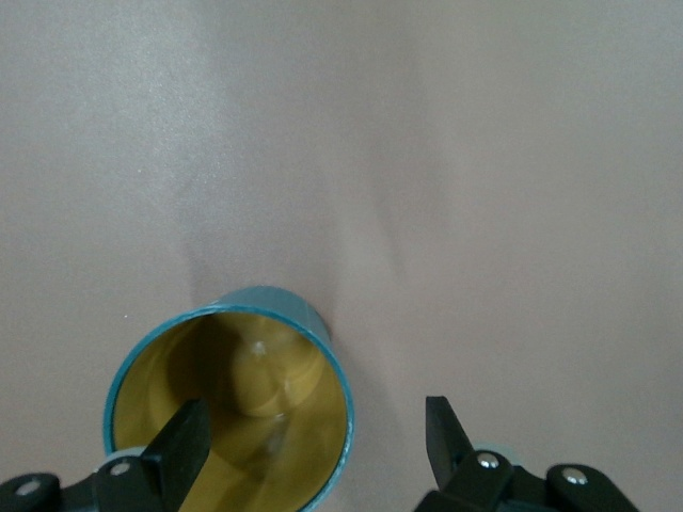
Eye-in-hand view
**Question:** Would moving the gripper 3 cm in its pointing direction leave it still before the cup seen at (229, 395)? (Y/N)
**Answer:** Y

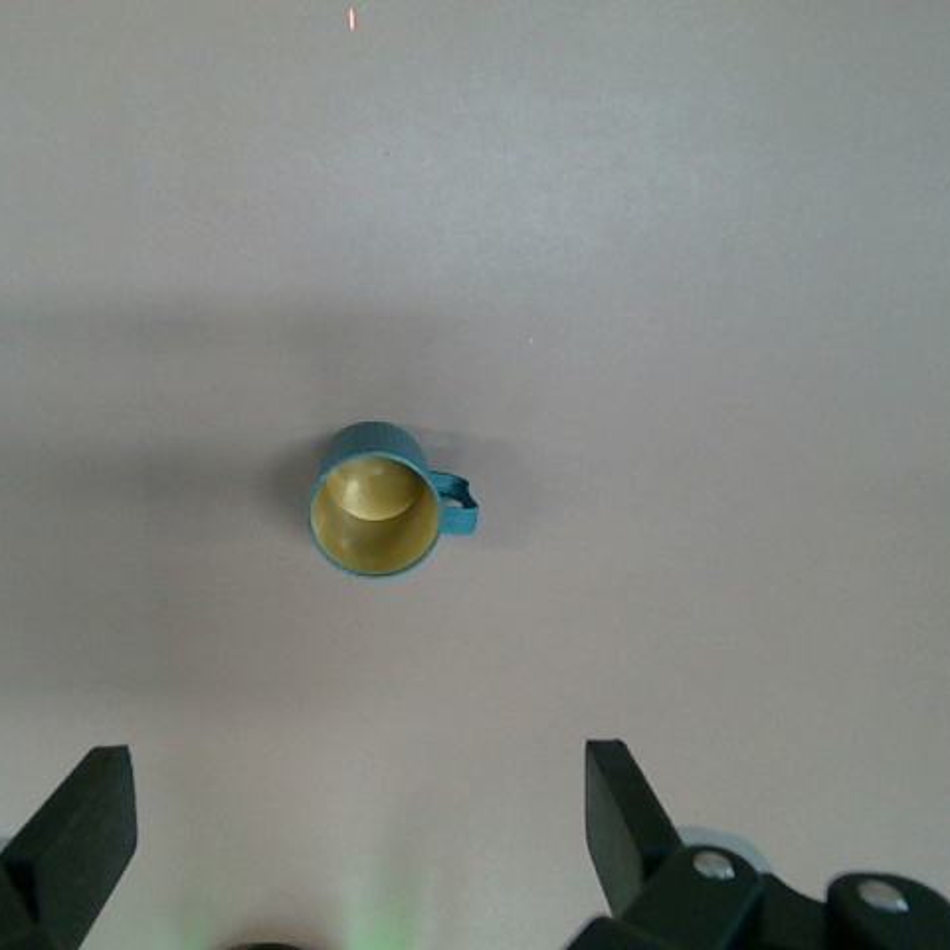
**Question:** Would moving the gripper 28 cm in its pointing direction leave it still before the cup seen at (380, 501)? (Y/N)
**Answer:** Y

